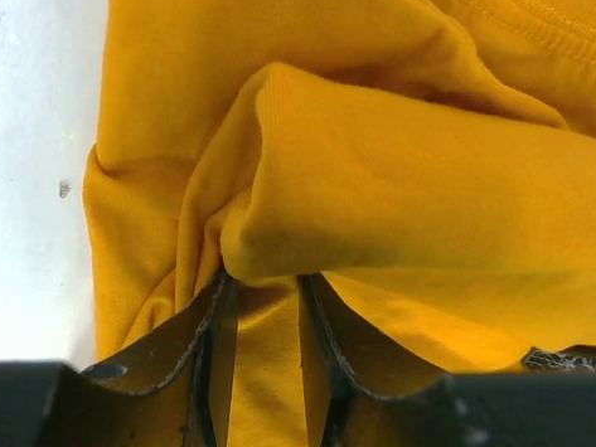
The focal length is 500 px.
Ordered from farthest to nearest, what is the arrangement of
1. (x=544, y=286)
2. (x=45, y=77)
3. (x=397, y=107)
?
(x=544, y=286) > (x=397, y=107) > (x=45, y=77)

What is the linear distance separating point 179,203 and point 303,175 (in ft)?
0.118

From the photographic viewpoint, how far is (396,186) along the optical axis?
0.128 m

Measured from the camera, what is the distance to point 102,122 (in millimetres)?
117

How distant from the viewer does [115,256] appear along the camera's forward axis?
0.134 meters

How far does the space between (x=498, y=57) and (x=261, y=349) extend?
11.5cm

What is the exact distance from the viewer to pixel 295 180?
0.119 metres

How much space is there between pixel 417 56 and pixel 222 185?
0.212 feet

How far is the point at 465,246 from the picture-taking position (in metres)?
0.136

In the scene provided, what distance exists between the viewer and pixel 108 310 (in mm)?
142

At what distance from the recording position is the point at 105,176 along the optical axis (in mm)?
125

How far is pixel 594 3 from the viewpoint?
14.2cm

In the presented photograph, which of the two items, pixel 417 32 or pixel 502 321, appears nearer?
pixel 417 32

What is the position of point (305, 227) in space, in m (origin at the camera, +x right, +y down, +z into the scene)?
(0.002, 0.001, 0.122)

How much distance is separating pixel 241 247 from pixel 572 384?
0.315ft

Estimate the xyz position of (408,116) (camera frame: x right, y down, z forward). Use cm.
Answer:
(3.0, -2.9, 13.4)

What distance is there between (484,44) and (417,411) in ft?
0.425

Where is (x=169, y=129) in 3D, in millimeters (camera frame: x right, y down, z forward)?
(-32, -24, 123)

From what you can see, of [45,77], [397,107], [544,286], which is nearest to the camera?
[45,77]

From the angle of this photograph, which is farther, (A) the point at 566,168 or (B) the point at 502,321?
(B) the point at 502,321

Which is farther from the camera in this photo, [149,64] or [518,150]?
[518,150]

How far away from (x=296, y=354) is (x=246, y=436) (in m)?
0.037

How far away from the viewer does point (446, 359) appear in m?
0.178
